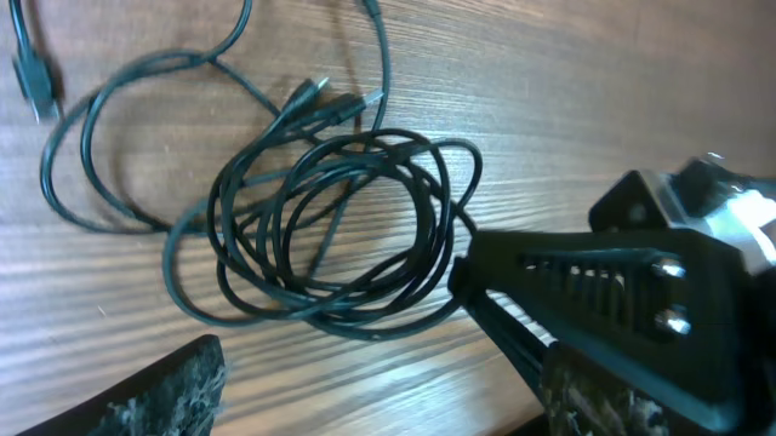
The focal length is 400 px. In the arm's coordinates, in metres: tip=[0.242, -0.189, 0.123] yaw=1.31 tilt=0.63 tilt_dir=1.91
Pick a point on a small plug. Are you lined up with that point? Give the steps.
Small plug: pixel (33, 72)
Going straight down, the gripper lands at: (262, 259)
Error right in the image: about -0.085 m
Error up in the image: about 0.083 m
Image right, in the arm's axes = (cos(yaw), sin(yaw)) = (cos(1.31), sin(1.31)) = (0.258, 0.966)
Image up, in the arm's axes = (-sin(yaw), cos(yaw)) = (-0.966, 0.258)
Move = error right * image right + error up * image up = -0.085 * (0.258, 0.966) + 0.083 * (-0.966, 0.258) = (-0.102, -0.061) m
Goal = tip + move = (0.242, -0.189) + (-0.102, -0.061) = (0.140, -0.250) m
Length of the move = sqrt((-0.102)^2 + (-0.061)^2) = 0.119 m
Lined up (within 0.02 m)? 0.119 >= 0.02, so no
